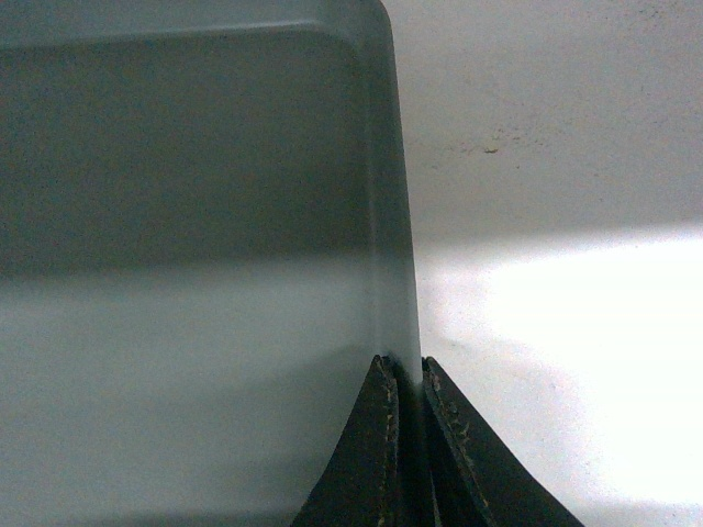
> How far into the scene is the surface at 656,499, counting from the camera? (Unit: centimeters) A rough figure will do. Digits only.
10
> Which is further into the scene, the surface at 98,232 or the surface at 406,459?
surface at 98,232
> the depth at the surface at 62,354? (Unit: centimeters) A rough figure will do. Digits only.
11
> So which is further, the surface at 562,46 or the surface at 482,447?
surface at 562,46
